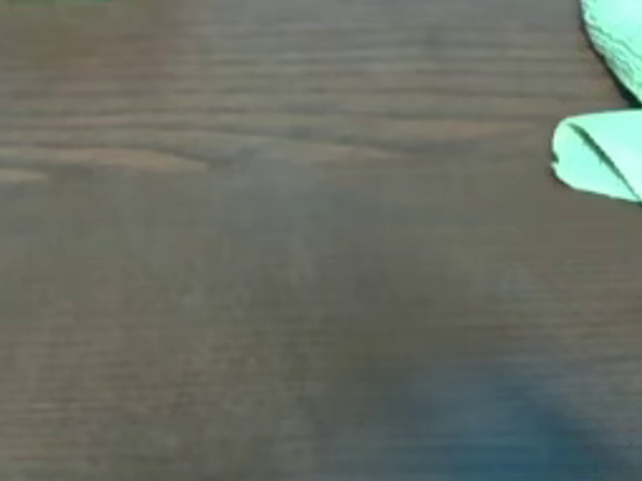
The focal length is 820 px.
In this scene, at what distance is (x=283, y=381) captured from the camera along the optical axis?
0.830 feet

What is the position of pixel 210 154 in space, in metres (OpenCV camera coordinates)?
(-0.043, -0.034, 0.322)

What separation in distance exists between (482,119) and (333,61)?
73 millimetres

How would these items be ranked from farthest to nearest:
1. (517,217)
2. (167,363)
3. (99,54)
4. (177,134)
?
(99,54)
(177,134)
(517,217)
(167,363)

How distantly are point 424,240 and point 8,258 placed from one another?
148 millimetres

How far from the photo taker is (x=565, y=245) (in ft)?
0.927

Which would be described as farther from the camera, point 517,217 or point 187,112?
point 187,112

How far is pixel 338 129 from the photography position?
327 mm

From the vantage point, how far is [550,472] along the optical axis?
9.02 inches

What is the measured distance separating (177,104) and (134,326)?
11.2 cm

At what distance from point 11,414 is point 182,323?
5.8cm

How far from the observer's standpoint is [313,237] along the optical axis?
0.953 feet

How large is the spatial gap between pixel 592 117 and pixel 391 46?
0.096 metres

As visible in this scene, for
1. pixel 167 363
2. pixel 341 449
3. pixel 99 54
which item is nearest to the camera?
pixel 341 449

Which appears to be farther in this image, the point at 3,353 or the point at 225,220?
the point at 225,220

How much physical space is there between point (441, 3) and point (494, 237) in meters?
0.147

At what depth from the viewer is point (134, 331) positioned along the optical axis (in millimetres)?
269

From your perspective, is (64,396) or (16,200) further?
(16,200)

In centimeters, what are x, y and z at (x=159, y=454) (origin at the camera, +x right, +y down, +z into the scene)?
(-4.7, 6.2, 23.9)

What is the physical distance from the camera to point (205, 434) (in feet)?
0.797

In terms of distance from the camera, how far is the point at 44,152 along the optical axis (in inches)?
12.93

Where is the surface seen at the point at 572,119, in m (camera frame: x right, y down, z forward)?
(0.098, -0.047, 0.315)

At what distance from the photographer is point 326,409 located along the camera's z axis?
0.808 ft
